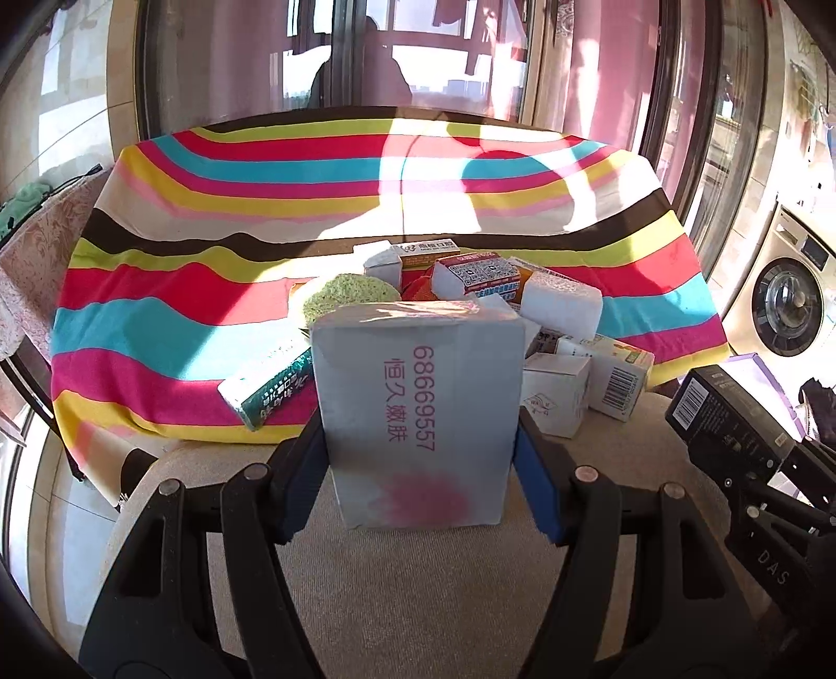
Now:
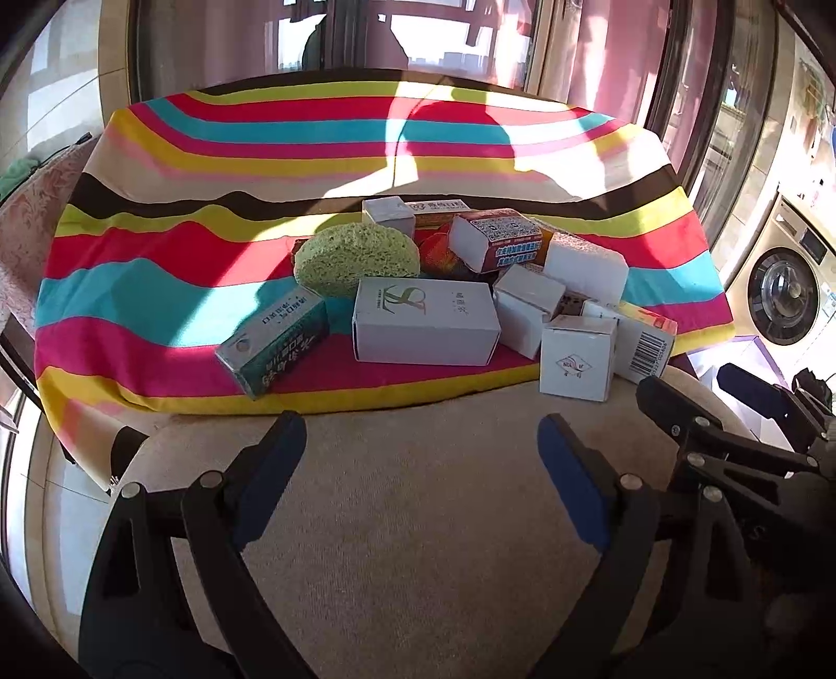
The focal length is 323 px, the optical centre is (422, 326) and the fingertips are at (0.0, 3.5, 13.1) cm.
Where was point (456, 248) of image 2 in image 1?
[437, 292]
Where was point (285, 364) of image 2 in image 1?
[280, 400]
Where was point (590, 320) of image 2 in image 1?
[563, 357]
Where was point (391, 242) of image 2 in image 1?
[371, 290]
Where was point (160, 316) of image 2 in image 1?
[169, 351]
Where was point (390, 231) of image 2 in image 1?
[371, 280]
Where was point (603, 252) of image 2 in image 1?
[579, 290]
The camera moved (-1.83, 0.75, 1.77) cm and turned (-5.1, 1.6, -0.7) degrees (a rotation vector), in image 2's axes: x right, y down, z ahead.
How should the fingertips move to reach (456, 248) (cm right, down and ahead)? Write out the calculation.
In image 1: (437, 292)
Lens distortion: small
Corrected for the turn = (437, 292) rotated by (5.1, -1.6, 0.7) degrees = (429, 263)
Disparity in x = 429 - 456 = -27 px
Pixels from centre = 429 - 422 = 7 px
Depth = (focal length * move right - pixels from centre * move ahead) / disparity = (323 * (-1.83) - 7 * 1.77) / (-27) = (-591.09 - 12.39) / (-27) = -603.48 / (-27) = 22.4 cm
Right of the camera = (x - centre x) * depth / focal length = (456 - 422) * 22.4 / 323 = 2.4 cm
Down from the camera = (y - centre y) * depth / focal length = (248 - 326) * 22.4 / 323 = -5.4 cm
From the fingertips = (right, down, depth) - fingertips = (2.4, -5.4, 22.4) - (0.0, 3.5, 13.1) = (2.4, -8.9, 9.3) cm
Between the fingers? no
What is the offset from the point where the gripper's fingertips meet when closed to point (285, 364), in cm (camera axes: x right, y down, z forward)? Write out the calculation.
In image 1: (280, 400)
Lens distortion: too large to triangulate
Depth by eye: about 17.4 cm
Right of the camera: about -8.0 cm
Down from the camera: about 2.2 cm
From the fingertips = (right, down, depth) - fingertips = (-8.0, 2.2, 17.4) - (0.0, 3.5, 13.1) = (-8.0, -1.3, 4.3) cm
Between the fingers? no
